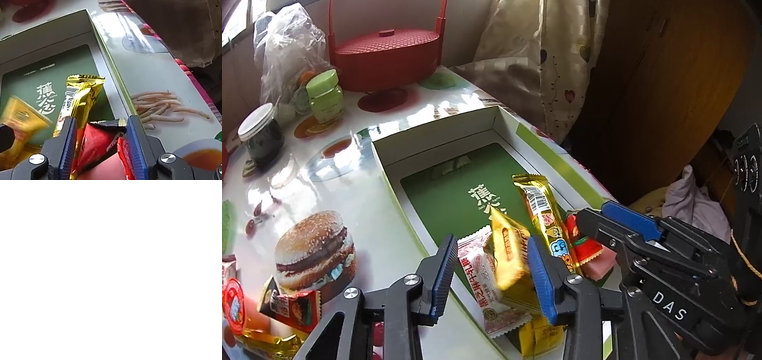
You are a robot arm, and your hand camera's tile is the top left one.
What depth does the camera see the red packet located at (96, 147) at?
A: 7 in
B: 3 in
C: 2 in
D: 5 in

D

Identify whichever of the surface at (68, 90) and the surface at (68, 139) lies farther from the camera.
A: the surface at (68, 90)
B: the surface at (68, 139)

A

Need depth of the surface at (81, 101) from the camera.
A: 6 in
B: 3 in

A

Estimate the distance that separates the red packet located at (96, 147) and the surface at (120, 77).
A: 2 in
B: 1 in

A

